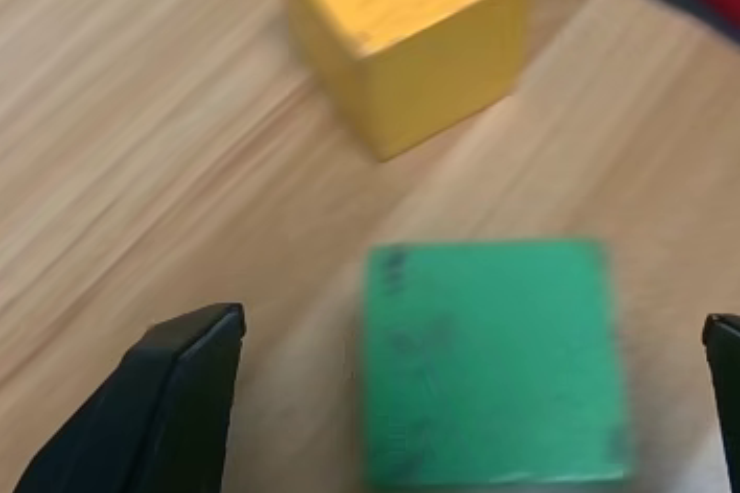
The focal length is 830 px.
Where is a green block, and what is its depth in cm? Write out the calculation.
Pixel: (490, 360)
Edge pixels: (361, 382), (625, 376)
Size in the image = sqrt((625 - 361)^2 + (382 - 376)^2) = 264 px
True size: about 3.9 cm
Depth = focal length * true size / size in the image = 830 * 3.9 / 264 = 12.3 cm
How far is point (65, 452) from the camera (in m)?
0.081
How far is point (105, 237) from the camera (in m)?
0.177
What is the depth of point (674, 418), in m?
0.160
